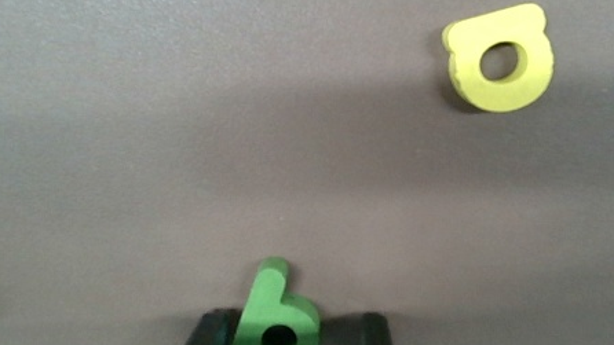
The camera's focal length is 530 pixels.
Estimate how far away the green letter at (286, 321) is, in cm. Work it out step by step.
Physical span ≈ 2.3 cm
Edges: (243, 306), (320, 334)
Span in pixels = √((320 − 243)² + (334 − 306)²) = 82 px
Depth = focal length × physical span / span in pixels = 530 × 2.3 / 82 = 14.9 cm
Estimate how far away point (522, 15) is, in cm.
13.0
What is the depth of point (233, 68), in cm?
14.3
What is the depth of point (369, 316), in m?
0.15
